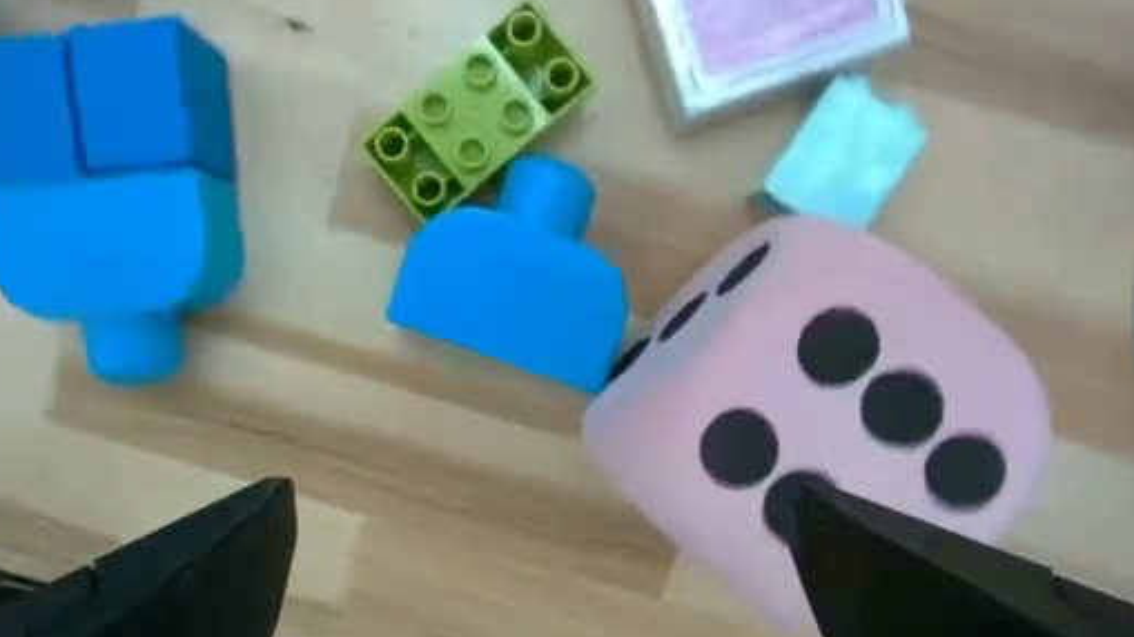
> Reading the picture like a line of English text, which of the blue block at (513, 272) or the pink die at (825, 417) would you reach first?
the blue block
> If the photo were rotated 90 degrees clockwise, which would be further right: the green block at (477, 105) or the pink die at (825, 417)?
the green block
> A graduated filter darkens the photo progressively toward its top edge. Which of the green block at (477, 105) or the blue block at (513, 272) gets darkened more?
the green block
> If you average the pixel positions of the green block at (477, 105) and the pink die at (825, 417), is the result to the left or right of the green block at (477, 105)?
right
